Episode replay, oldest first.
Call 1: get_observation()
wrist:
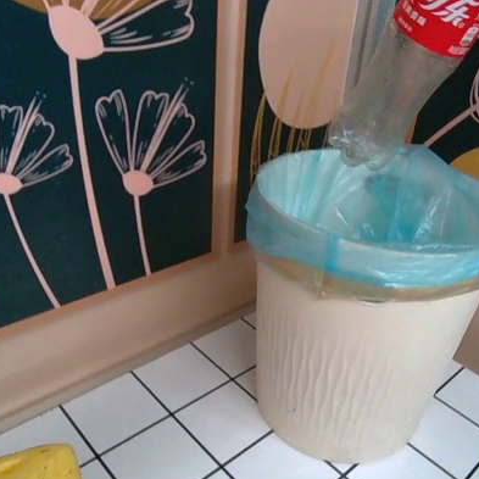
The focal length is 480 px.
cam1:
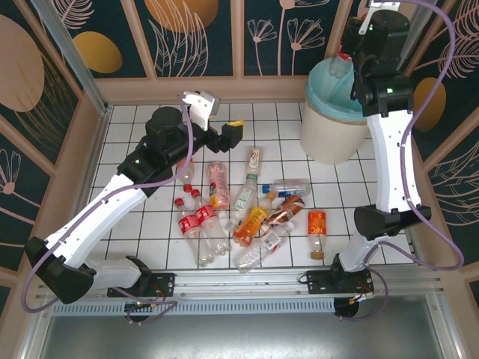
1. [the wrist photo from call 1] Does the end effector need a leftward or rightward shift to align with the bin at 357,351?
Right.
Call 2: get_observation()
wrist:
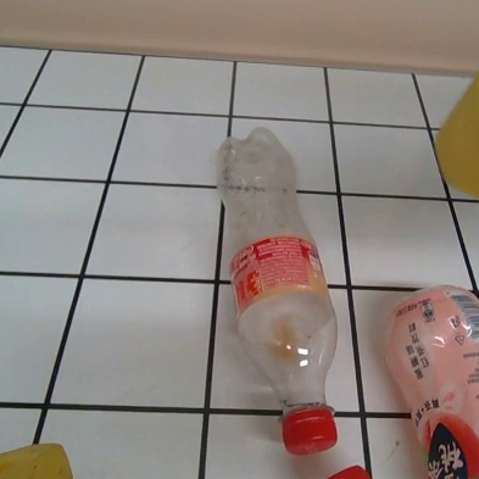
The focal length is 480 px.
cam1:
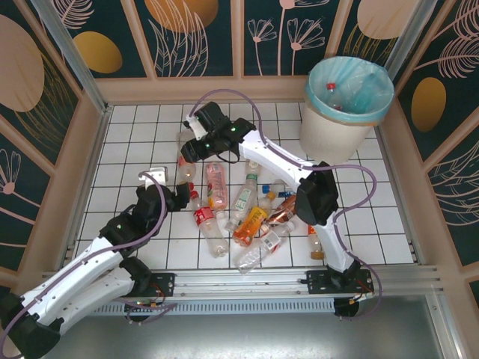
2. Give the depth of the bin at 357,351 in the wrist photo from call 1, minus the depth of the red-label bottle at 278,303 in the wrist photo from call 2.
17.0 cm.
